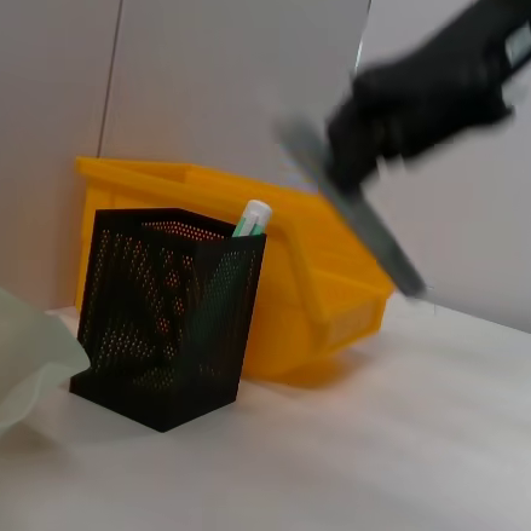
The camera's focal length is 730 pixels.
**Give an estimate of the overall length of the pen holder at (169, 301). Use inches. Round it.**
Around 5 in long.

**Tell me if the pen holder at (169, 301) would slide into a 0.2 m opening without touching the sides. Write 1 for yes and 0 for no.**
1

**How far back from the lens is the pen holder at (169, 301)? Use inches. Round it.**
The camera is 16 in from the pen holder at (169, 301).

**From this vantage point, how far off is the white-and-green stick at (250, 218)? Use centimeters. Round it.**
44 cm or so.

